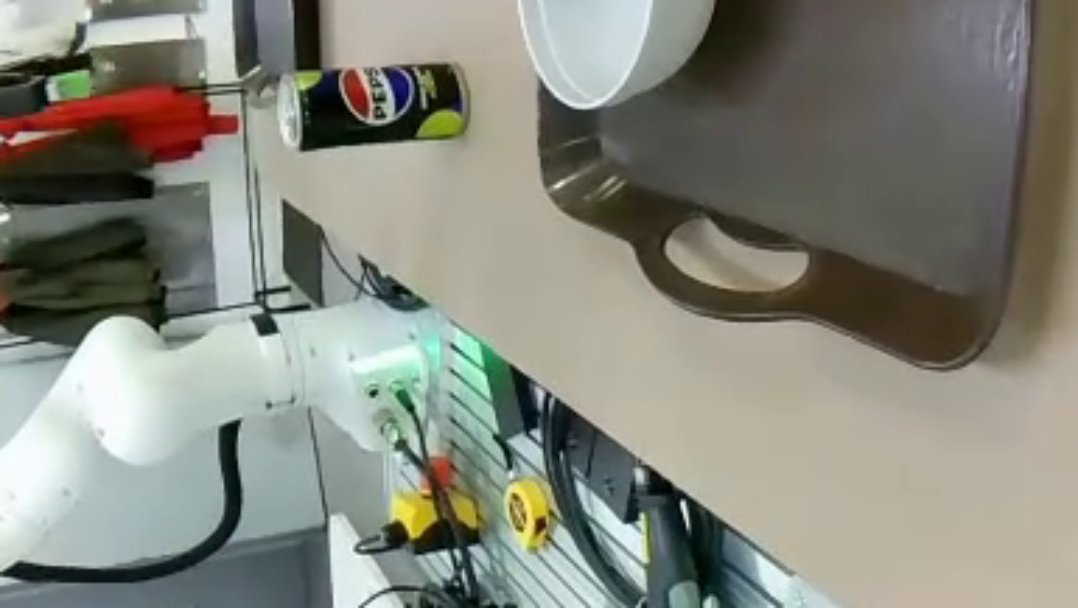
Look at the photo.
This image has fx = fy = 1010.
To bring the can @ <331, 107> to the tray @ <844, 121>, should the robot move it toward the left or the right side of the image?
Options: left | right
right
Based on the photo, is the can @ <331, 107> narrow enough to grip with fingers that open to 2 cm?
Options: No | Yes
No
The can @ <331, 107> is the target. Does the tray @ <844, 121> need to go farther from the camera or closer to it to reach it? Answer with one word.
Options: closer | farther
farther
